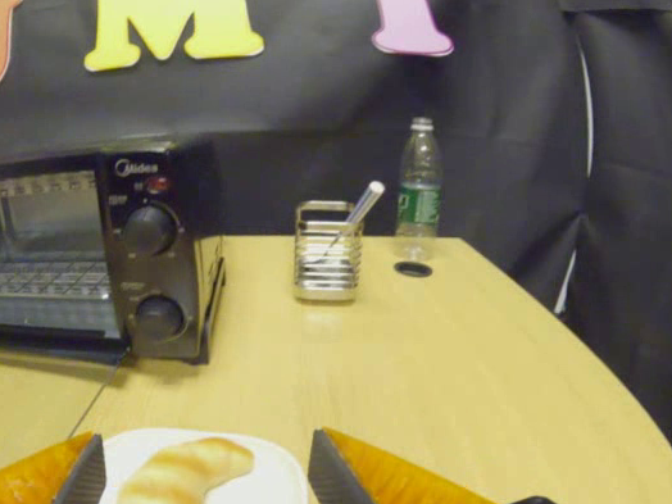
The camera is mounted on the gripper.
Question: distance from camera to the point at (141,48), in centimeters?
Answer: About 67.5 centimeters.

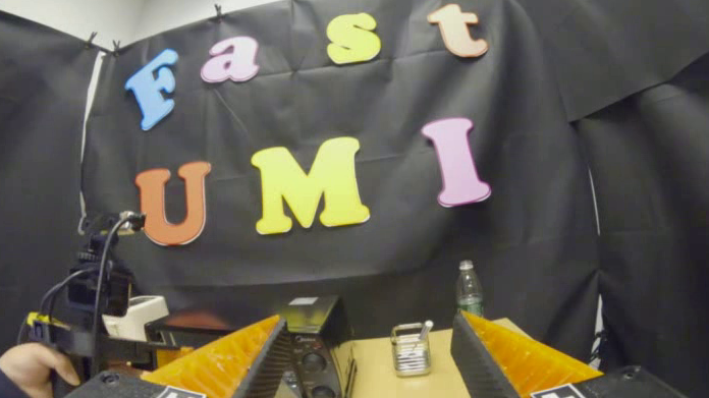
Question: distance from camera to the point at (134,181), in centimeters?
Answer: About 109.4 centimeters.

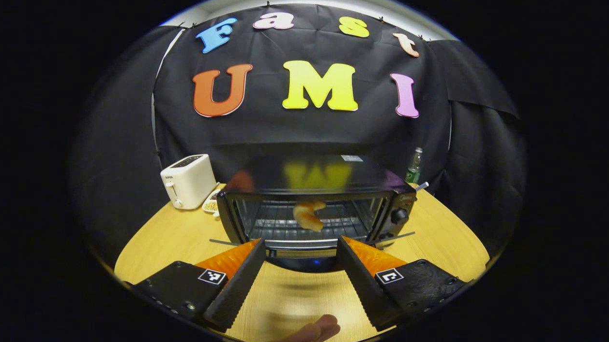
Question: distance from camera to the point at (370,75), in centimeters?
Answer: About 58.3 centimeters.

